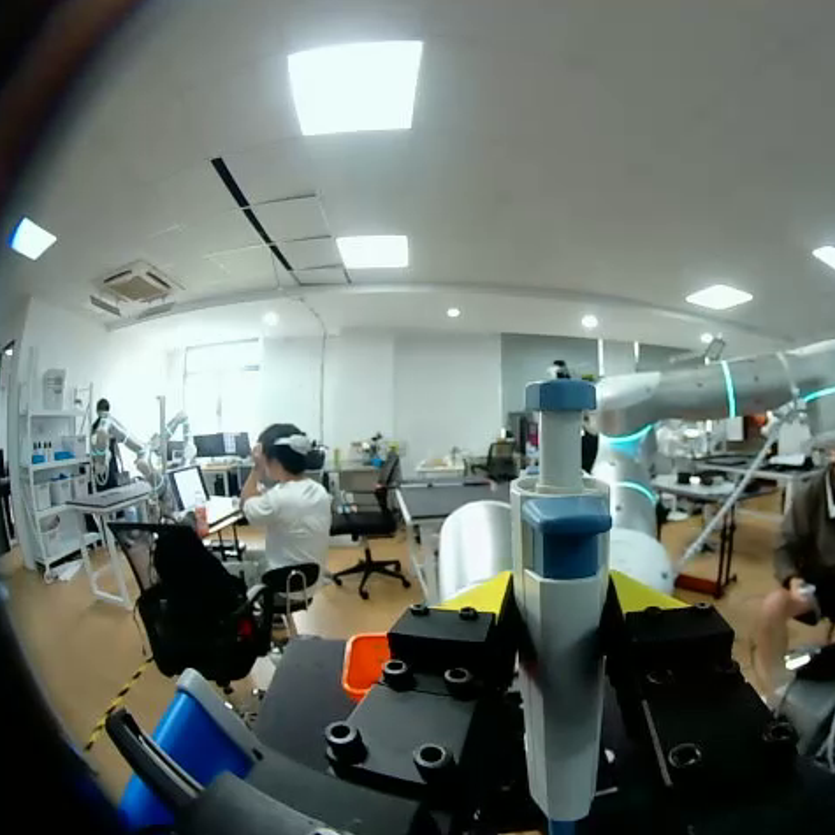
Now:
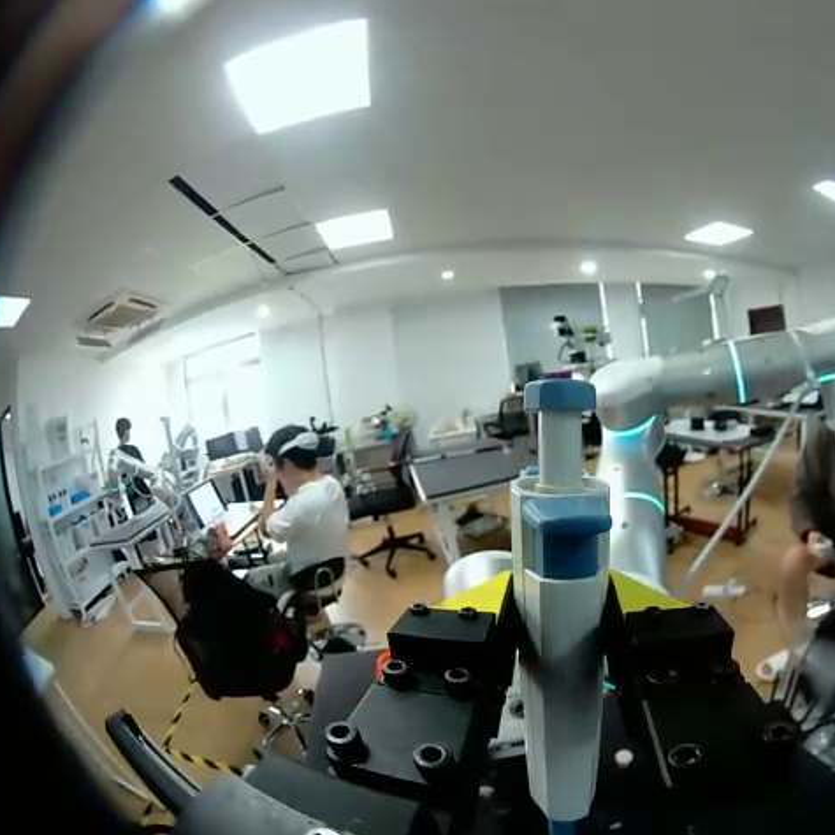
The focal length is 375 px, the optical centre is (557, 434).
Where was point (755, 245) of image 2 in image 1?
[752, 310]
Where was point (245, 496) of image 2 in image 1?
[227, 495]
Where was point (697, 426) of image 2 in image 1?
[683, 480]
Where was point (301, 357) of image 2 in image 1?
[300, 372]
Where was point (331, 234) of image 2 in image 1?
[349, 252]
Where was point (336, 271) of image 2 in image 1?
[348, 291]
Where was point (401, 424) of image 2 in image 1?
[390, 452]
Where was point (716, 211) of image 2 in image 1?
[718, 274]
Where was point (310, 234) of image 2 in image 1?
[330, 248]
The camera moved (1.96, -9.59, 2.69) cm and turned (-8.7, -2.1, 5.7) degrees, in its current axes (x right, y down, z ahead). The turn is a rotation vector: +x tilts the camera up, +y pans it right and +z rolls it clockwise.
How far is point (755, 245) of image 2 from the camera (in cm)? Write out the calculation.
In image 1: (752, 310)
Lens distortion: too large to triangulate
Estimated depth ≈ 392.8 cm
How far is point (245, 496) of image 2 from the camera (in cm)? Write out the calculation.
In image 1: (227, 495)
Lens distortion: too large to triangulate
Estimated depth ≈ 360.9 cm
